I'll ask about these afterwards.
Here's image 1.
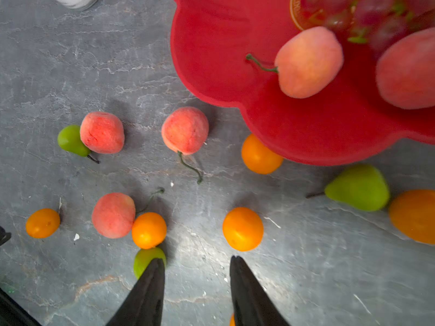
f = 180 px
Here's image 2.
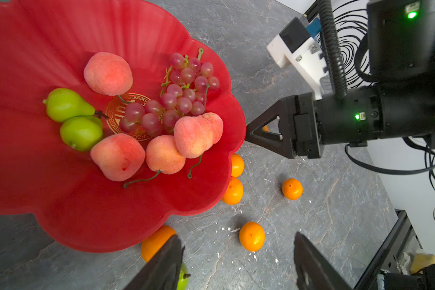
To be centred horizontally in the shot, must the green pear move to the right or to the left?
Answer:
right
